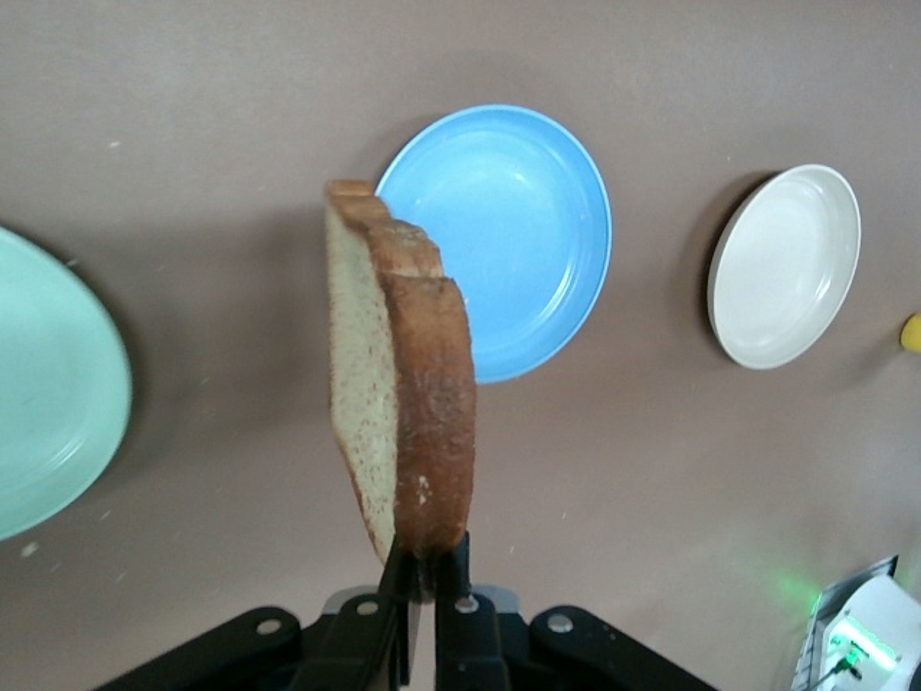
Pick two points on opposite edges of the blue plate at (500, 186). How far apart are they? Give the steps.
Real size ≈ 19.4 cm
Edge pixels: (452, 114), (570, 337)
Size in the image = √((570 − 452)² + (337 − 114)²) = 252 px
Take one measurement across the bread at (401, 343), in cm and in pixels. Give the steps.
Real size ≈ 8.6 cm
Edge pixels: (398, 220), (407, 550)
Size in the image = √((407 − 398)² + (550 − 220)²) = 330 px
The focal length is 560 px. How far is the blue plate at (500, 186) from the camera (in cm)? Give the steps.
Depth = focal length × real size ÷ size in the image = 560 × 19.4 ÷ 252 = 43.1 cm
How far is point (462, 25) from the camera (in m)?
0.371
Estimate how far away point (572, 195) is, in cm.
42.6
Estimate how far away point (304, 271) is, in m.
0.380
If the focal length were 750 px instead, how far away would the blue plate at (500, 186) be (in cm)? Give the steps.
Depth = focal length × real size ÷ size in the image = 750 × 19.4 ÷ 252 = 57.7 cm
